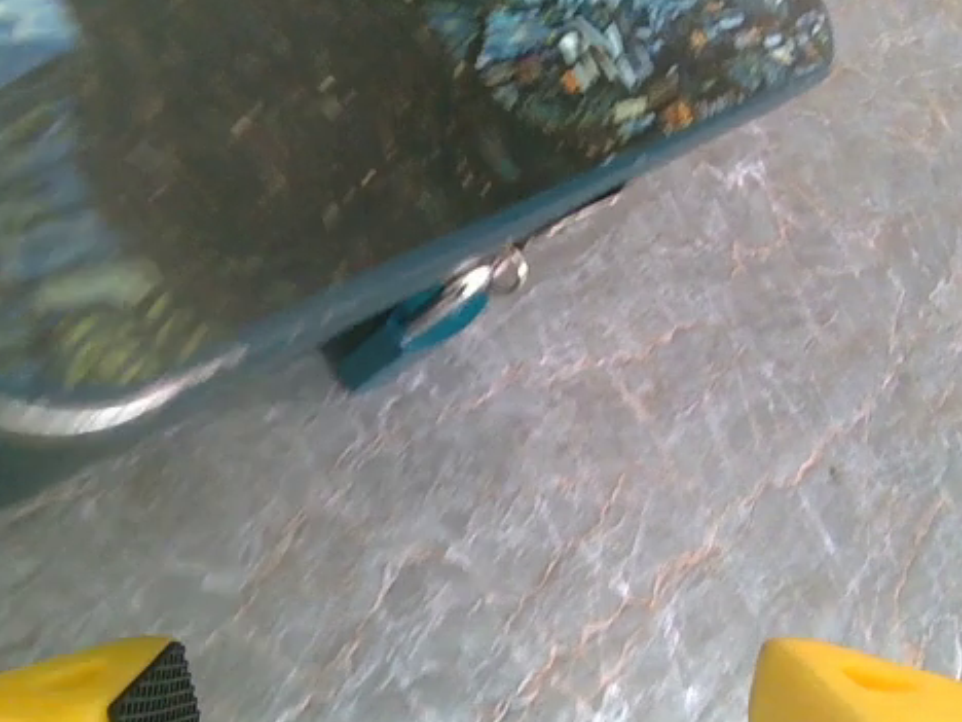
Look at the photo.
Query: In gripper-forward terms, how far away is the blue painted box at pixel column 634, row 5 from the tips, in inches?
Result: 2.5
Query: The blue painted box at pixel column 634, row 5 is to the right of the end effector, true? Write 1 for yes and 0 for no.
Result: 1
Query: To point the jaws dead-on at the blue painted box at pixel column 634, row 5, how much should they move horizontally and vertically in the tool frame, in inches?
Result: 0.9 to the right and 2.7 up
